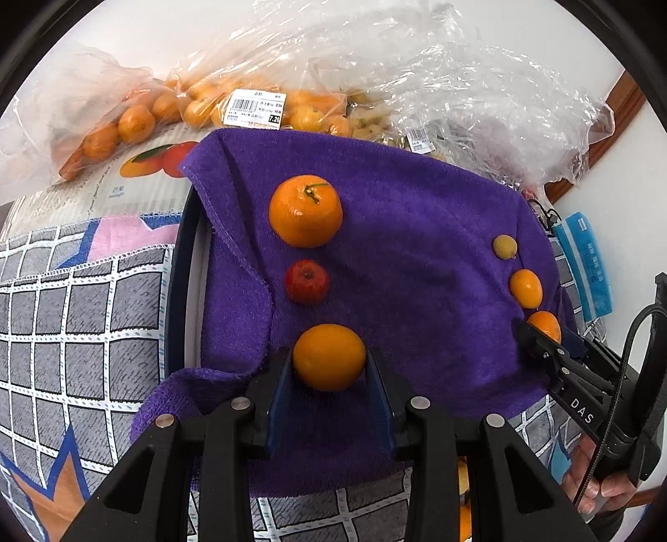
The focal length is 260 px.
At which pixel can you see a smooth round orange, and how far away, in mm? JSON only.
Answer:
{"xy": [329, 357], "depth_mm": 104}

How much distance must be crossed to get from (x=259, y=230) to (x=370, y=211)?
0.277ft

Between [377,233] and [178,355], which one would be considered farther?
[377,233]

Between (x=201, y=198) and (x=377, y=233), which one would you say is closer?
(x=201, y=198)

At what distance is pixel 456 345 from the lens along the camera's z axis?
0.158 meters

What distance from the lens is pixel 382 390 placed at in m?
0.085

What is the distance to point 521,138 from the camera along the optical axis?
174 mm

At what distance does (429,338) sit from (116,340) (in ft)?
0.620

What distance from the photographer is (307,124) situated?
0.597 ft

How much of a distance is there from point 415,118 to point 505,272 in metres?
0.168

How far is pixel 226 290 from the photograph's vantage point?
128mm

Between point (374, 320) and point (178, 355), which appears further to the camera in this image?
point (374, 320)

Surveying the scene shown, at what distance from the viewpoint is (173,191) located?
15.4 centimetres

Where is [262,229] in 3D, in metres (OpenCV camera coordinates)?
(-0.041, -0.038, 0.152)

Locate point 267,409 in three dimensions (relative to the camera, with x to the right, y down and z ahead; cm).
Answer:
(-2.0, 3.8, 7.4)

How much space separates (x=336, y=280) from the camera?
15.3 cm

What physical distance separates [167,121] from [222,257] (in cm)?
18.9

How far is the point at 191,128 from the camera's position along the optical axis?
186mm
